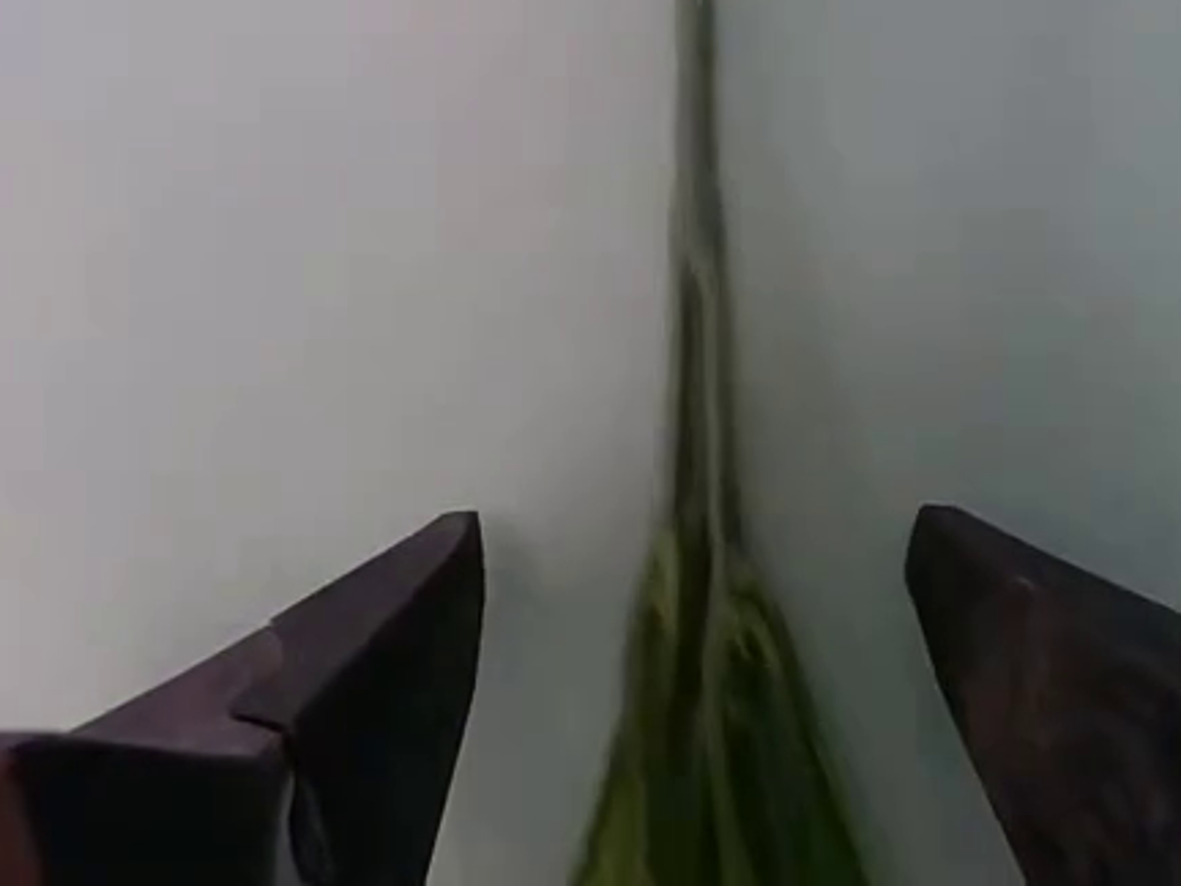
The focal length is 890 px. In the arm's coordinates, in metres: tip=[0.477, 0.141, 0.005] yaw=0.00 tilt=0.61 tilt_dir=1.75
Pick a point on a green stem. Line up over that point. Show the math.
Green stem: at (693, 452)
Where the gripper would land: (700, 557)
Offset right in the picture ≈ -0.001 m
Offset up in the picture ≈ 0.013 m
Picture right, in the arm's axes = (cos(yaw), sin(yaw)) = (cos(0.00), sin(0.00)) = (1.000, 0.000)
Picture up, in the arm's axes = (-sin(yaw), cos(yaw)) = (0.000, 1.000)
Move = offset right * picture right + offset up * picture up = -0.001 * (1.000, 0.000) + 0.013 * (0.000, 1.000) = (-0.001, 0.013) m
New position = tip + move = (0.477, 0.141) + (-0.001, 0.013) = (0.476, 0.154) m
Length of the move = sqrt((-0.001)^2 + 0.013^2) = 0.013 m
Lined up to begin with (within 0.02 m)? 0.013 < 0.02, so yes
